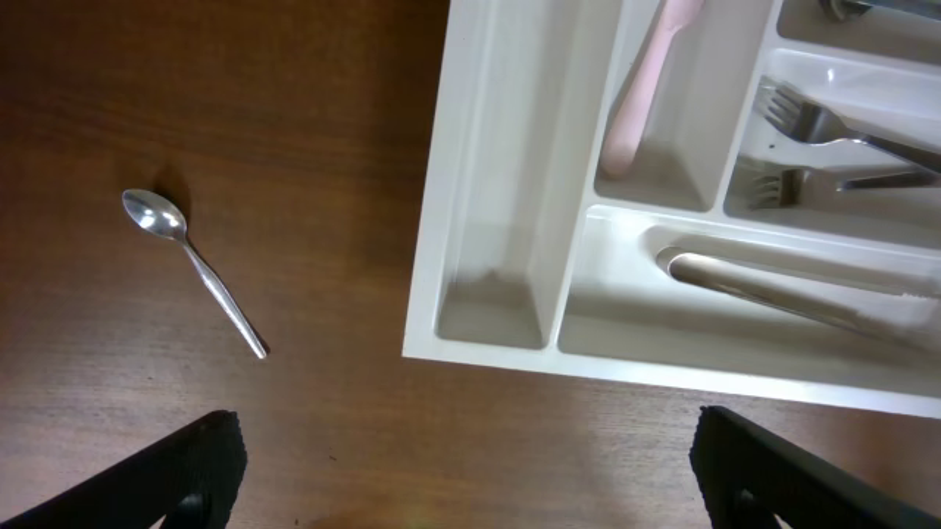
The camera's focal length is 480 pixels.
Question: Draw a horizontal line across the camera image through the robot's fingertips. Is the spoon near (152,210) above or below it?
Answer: Above

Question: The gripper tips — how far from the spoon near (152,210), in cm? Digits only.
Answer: 29.4

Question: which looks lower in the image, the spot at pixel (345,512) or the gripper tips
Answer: The spot at pixel (345,512)

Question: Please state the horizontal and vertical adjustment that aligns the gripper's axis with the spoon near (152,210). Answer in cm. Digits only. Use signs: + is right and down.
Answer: [-20.1, 2.8]

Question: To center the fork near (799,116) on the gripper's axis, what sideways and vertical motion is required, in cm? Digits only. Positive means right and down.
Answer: [21.8, -2.3]

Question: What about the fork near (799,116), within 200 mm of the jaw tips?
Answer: No

